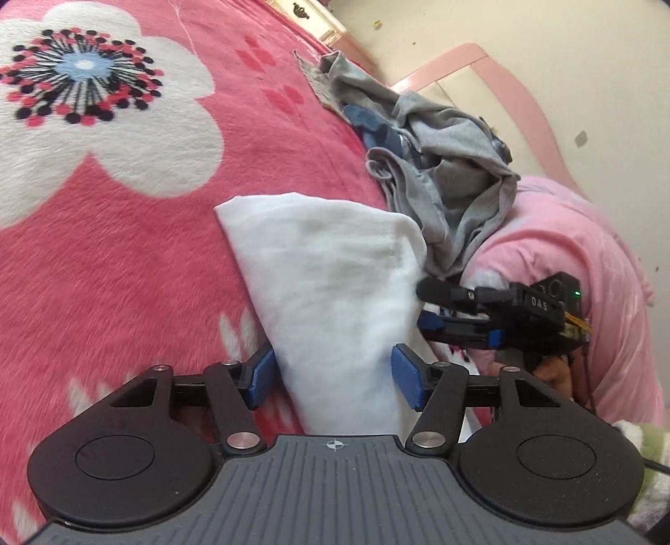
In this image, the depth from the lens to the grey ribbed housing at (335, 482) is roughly 0.049 metres.
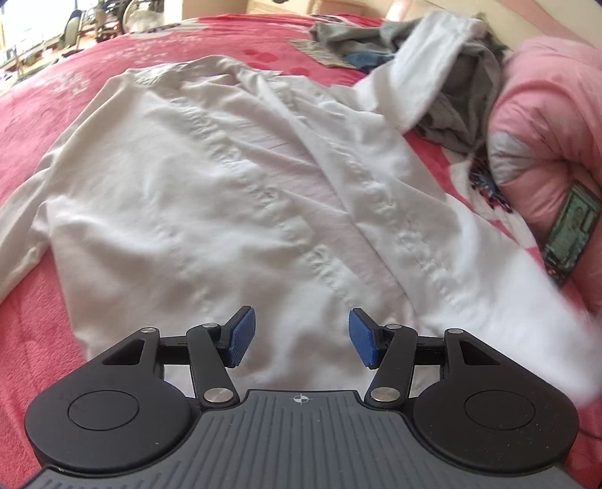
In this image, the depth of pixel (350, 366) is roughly 0.180 metres.
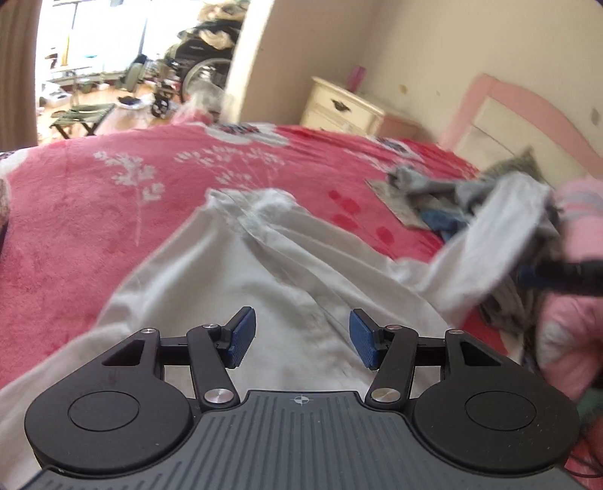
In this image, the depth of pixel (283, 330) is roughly 0.275 metres.
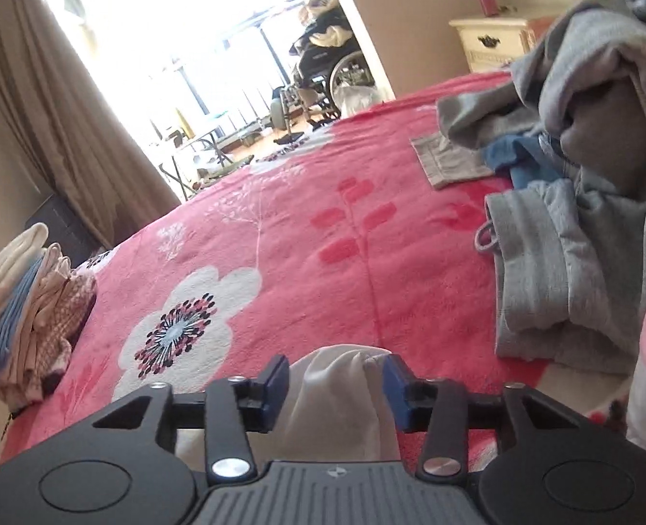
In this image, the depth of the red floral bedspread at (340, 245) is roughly 0.420 metres.
